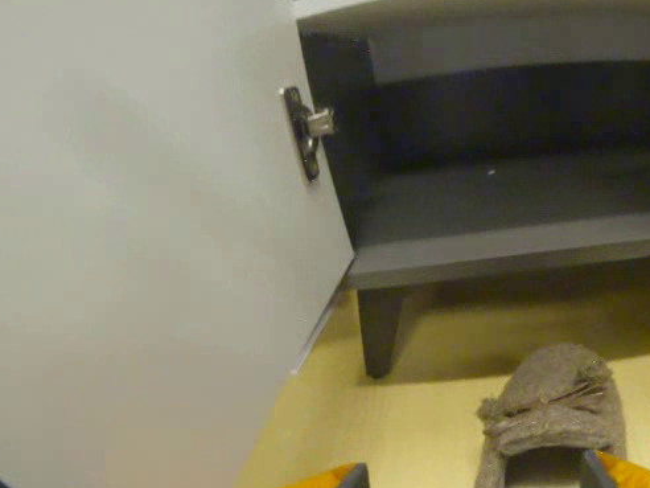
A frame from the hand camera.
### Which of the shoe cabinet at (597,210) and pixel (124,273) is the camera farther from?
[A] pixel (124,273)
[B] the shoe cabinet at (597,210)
B

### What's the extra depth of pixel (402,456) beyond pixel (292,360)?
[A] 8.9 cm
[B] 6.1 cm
B

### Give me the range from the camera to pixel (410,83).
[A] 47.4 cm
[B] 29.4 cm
A

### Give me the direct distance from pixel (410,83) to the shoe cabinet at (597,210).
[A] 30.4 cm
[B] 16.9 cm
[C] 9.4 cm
A

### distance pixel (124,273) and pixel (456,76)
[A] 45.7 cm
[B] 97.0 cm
A

